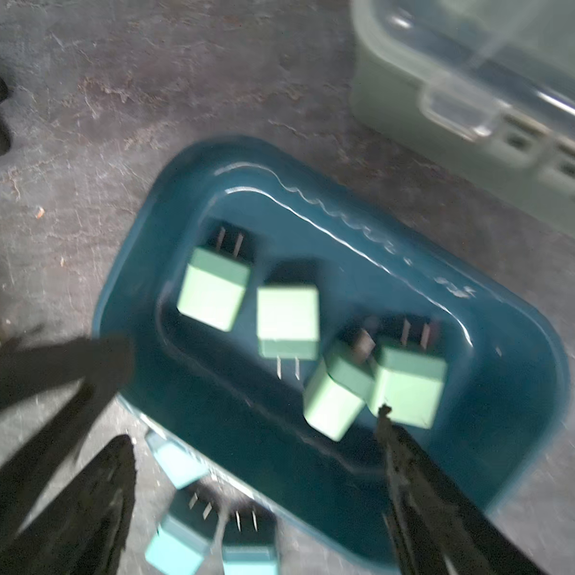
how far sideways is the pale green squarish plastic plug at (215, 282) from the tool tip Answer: left: 2.9 cm
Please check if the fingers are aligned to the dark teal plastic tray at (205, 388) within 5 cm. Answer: no
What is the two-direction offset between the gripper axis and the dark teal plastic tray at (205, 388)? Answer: left: 3.9 cm; down: 8.8 cm
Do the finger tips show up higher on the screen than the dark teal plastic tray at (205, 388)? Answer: no
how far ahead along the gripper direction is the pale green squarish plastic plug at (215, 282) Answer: 13.3 cm
